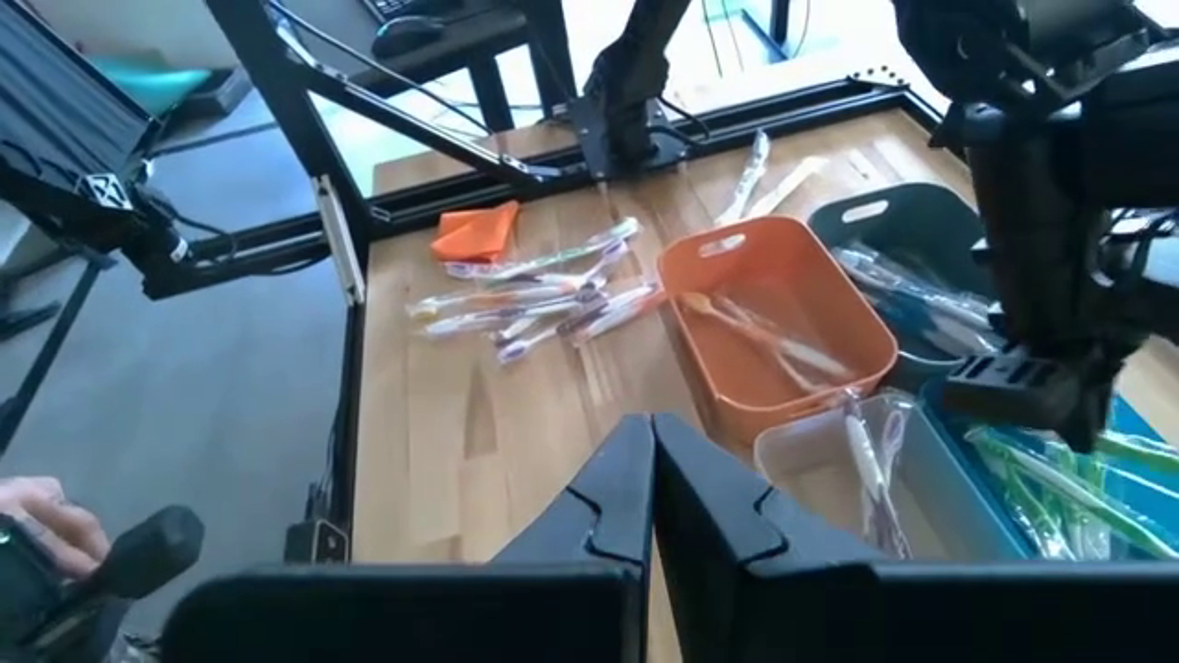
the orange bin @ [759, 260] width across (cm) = 15.2
